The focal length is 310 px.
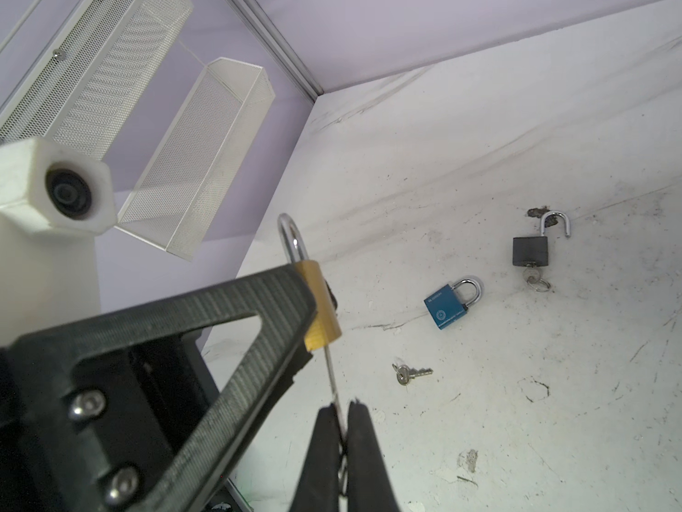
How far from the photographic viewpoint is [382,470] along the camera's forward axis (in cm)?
7.0

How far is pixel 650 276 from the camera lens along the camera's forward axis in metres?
0.271

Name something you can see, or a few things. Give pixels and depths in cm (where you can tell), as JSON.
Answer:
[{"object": "thin silver key", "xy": [330, 373]}, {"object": "marble table", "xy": [620, 406], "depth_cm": 25.3}, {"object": "blue padlock", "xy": [448, 306], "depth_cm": 35.0}, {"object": "loose key", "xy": [410, 373], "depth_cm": 36.2}, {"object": "black padlock", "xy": [530, 251], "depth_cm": 32.6}]

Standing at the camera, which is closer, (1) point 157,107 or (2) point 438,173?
(2) point 438,173

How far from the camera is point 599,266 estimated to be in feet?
0.964

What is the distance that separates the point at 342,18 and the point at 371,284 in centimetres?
48.4

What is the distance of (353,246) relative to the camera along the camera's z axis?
1.603 ft

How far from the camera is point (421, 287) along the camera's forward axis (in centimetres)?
39.3

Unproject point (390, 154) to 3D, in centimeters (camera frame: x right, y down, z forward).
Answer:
(8.4, -16.1, 51.8)

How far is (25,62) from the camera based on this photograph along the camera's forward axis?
1.347ft

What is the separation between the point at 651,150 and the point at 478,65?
26.9 centimetres

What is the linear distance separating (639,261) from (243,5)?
747 millimetres

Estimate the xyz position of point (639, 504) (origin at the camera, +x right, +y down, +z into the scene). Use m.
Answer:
(0.215, 0.167, 0.230)

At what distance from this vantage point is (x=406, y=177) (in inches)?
18.83

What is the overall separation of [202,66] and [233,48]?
9.4cm

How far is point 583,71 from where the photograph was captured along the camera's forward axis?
375mm

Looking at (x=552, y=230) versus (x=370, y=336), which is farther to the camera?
(x=370, y=336)

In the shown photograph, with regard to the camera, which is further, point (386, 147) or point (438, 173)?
point (386, 147)
